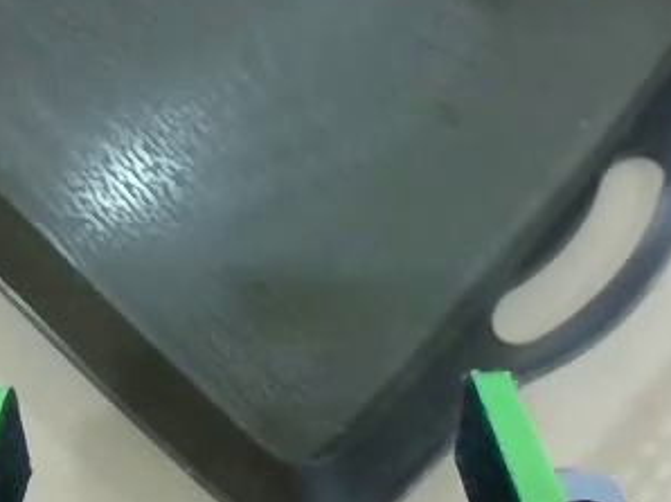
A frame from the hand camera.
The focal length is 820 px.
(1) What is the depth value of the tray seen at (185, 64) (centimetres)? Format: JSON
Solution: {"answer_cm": 27.2}
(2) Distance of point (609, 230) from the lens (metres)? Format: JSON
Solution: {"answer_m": 0.289}
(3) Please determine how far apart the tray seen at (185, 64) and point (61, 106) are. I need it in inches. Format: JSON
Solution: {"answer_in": 1.8}
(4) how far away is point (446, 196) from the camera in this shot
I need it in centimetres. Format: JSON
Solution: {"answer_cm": 28.6}
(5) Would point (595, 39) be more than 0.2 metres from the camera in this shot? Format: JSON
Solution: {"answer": true}
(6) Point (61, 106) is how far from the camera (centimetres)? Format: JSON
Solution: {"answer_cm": 26.6}
